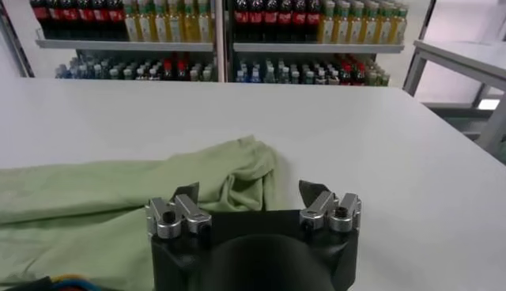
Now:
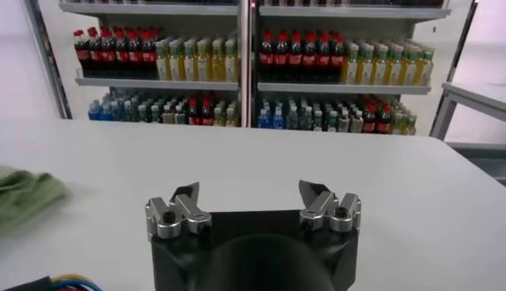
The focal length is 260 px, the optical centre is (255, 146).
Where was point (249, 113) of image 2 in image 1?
[226, 75]
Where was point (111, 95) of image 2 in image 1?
[79, 59]
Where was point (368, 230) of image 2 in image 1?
[326, 162]
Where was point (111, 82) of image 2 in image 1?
[77, 44]
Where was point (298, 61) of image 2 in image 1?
[274, 19]
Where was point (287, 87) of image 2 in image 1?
[263, 47]
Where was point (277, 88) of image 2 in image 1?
[254, 49]
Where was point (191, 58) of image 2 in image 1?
[163, 16]
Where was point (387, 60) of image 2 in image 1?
[362, 18]
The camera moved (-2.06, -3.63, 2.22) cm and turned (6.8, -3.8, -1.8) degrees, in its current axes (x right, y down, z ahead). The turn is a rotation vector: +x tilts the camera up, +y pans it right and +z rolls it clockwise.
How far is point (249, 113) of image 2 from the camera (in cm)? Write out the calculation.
Match in image 1: (226, 75)
Lens distortion: small
Without the rotation = (226, 75) rotated by (-6.8, 3.8, 1.8) degrees = (246, 107)
Shift in y = 107 − 113 = -6 px, too small to triangulate
Estimated depth ≈ 132.5 cm
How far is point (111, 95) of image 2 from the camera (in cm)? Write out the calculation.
Match in image 1: (79, 59)
Lens distortion: small
Without the rotation = (79, 59) rotated by (-6.8, 3.8, 1.8) degrees = (110, 90)
Shift in y = 90 − 95 = -5 px, too small to triangulate
Estimated depth ≈ 164.1 cm
